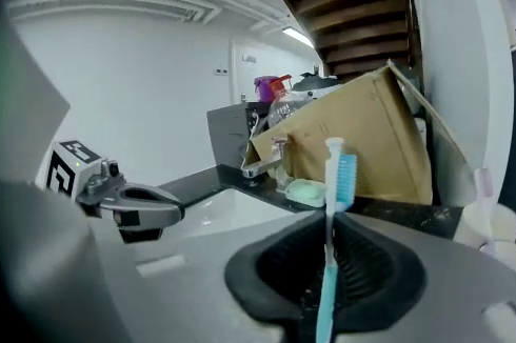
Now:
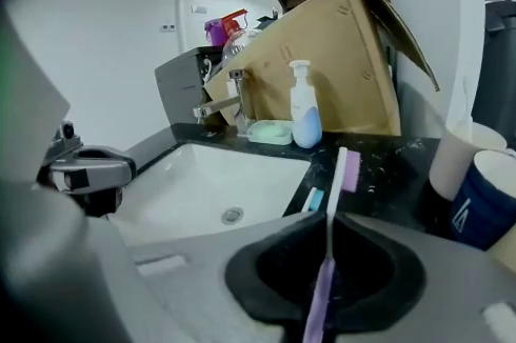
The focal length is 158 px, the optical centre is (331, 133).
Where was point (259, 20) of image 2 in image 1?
[302, 75]
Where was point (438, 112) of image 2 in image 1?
[472, 169]
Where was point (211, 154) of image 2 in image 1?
[251, 202]
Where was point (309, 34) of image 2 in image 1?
[343, 114]
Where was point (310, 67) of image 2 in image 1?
[343, 144]
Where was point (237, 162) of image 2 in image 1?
[273, 215]
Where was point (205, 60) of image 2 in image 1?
[253, 113]
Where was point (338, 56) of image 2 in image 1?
[369, 134]
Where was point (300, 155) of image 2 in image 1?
hidden
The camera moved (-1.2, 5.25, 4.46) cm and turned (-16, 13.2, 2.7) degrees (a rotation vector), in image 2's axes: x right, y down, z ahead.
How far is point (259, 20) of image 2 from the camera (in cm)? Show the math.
Same point in image 1: (302, 75)
Lens distortion: too large to triangulate
Depth: about 110.7 cm
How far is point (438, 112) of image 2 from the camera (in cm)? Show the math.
Same point in image 1: (472, 169)
Lens distortion: too large to triangulate
Depth: about 57.7 cm
